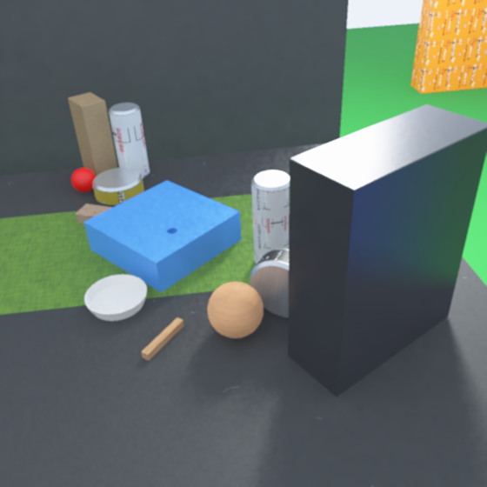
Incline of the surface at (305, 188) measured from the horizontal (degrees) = 90
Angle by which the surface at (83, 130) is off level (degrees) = 89
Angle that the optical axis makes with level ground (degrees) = 35
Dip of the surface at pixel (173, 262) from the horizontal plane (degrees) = 90
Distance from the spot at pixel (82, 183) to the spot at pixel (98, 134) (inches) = 3.6
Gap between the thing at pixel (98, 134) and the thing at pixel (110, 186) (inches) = 0.8
